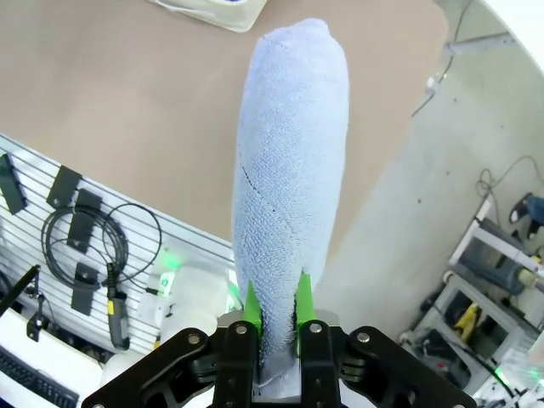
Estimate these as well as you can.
Of the spot at pixel (36,308) and the spot at pixel (463,269), the one sitting further away is the spot at pixel (463,269).
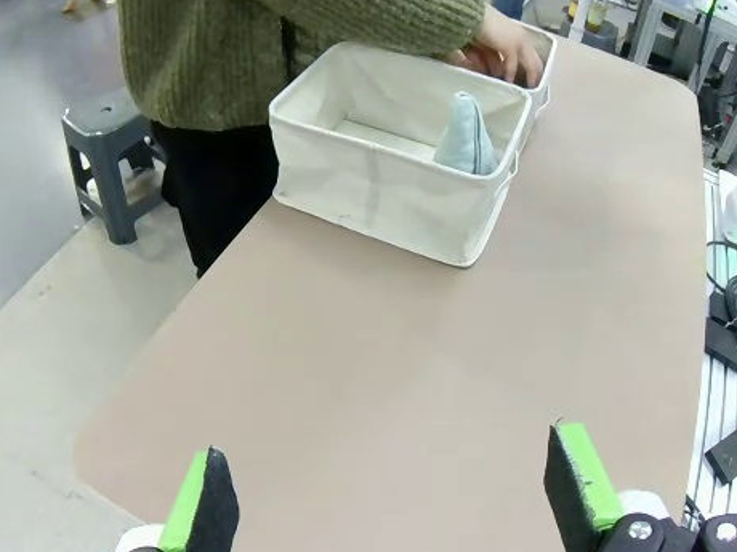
Of the spot at pixel (675,229) and the spot at pixel (229,7), the one sitting further away is the spot at pixel (675,229).
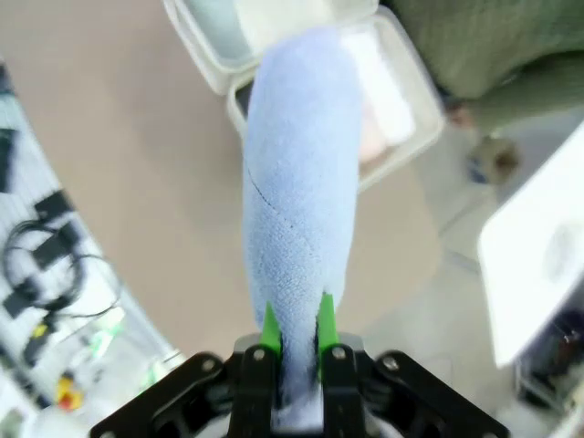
Of the spot at pixel (308,88) and the spot at pixel (461,218), the one sitting further away is the spot at pixel (461,218).
